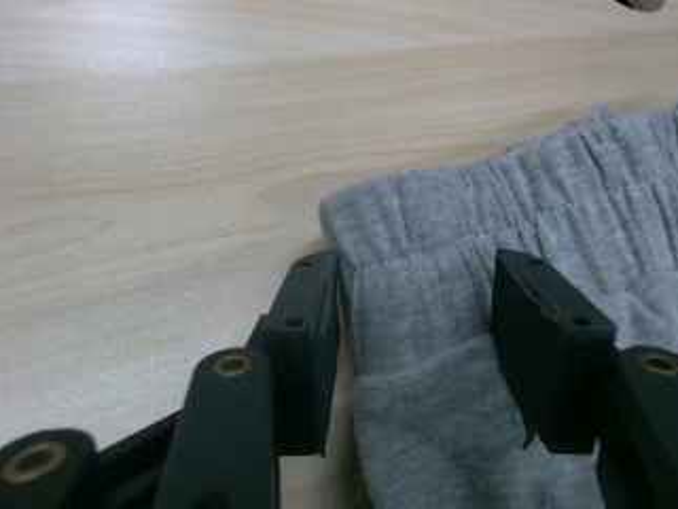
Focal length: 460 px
**Question:** Work out how far the gathered waistband at <566, 181> is from the camera's viewpoint. Report lengths in metres. Just the number.
**Answer:** 0.129

**Question:** Check which of pixel <619, 43> and pixel <115, 435> is farther from the camera.
**Answer:** pixel <619, 43>

**Question:** Say the depth of pixel <208, 81>. Report lengths in metres. Just the number.
**Answer:** 0.148

